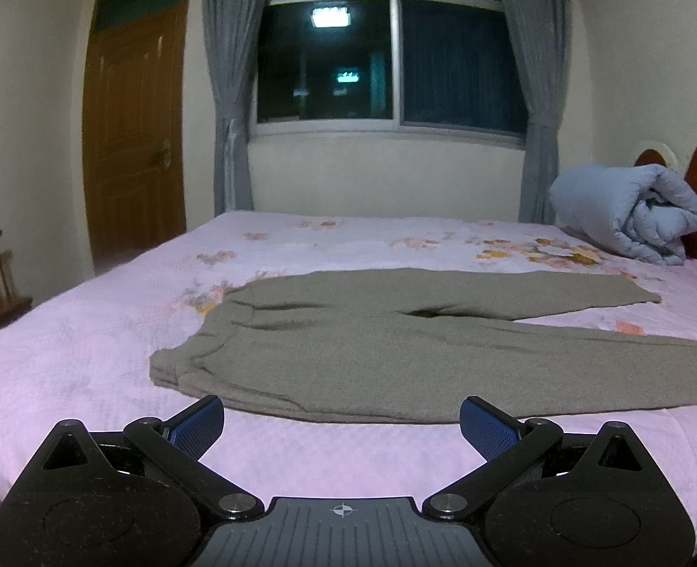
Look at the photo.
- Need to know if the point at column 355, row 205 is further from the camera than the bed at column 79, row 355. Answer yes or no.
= Yes.
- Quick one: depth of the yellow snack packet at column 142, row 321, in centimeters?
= Not found.
